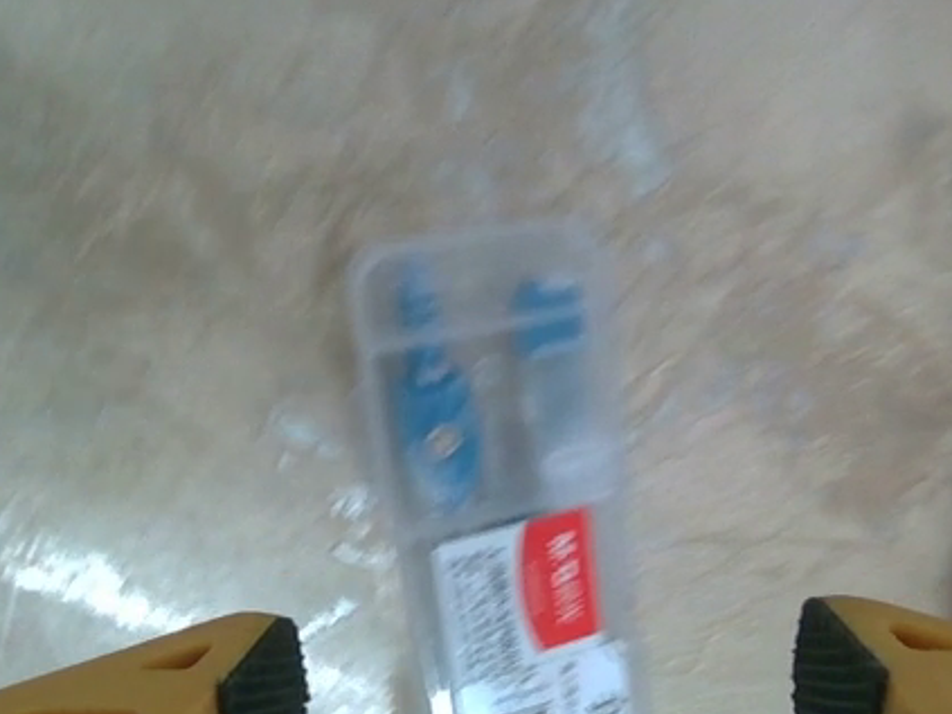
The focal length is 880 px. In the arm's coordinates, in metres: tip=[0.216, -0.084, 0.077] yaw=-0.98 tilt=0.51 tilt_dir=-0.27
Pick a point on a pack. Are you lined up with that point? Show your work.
Pack: at (498, 532)
Spot straight below the gripper: (403, 479)
Offset right in the picture: about 0.011 m
Offset up in the picture: about -0.006 m
Picture right, in the arm's axes = (cos(yaw), sin(yaw)) = (cos(-0.98), sin(-0.98)) = (0.557, -0.830)
Picture up, in the arm's axes = (-sin(yaw), cos(yaw)) = (0.830, 0.557)
Move = offset right * picture right + offset up * picture up = 0.011 * (0.557, -0.830) + (-0.006) * (0.830, 0.557) = (0.001, -0.012) m
Goal = tip + move = (0.216, -0.084) + (0.001, -0.012) = (0.217, -0.096) m
Length of the move = sqrt(0.001^2 + (-0.012)^2) = 0.012 m
Lined up (within 0.02 m)? 0.012 < 0.02, so yes
